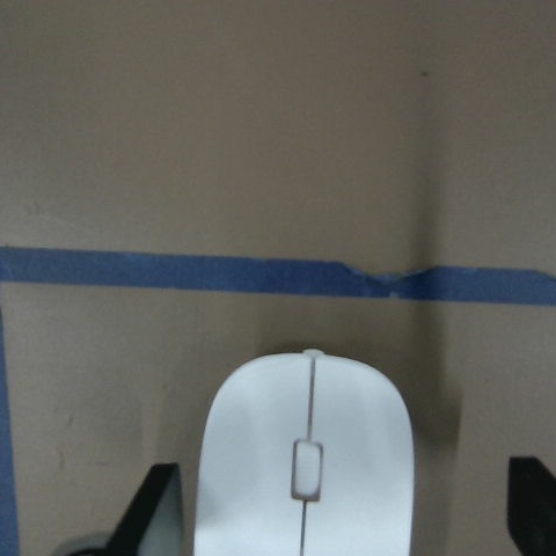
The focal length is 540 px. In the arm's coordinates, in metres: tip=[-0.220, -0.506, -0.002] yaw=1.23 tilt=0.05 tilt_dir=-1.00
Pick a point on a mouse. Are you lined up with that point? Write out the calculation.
Mouse: pixel (307, 462)
Going straight down, the gripper lands at: (342, 475)
Offset right in the image: about -0.009 m
Offset up in the image: about 0.014 m
Image right, in the arm's axes = (cos(yaw), sin(yaw)) = (cos(1.23), sin(1.23)) = (0.334, 0.942)
Image up, in the arm's axes = (-sin(yaw), cos(yaw)) = (-0.942, 0.334)
Move = offset right * image right + offset up * image up = -0.009 * (0.334, 0.942) + 0.014 * (-0.942, 0.334) = (-0.016, -0.004) m
Goal = tip + move = (-0.220, -0.506) + (-0.016, -0.004) = (-0.236, -0.510) m
Length of the move = sqrt((-0.016)^2 + (-0.004)^2) = 0.016 m
Lined up (within 0.02 m)? 0.016 < 0.02, so yes
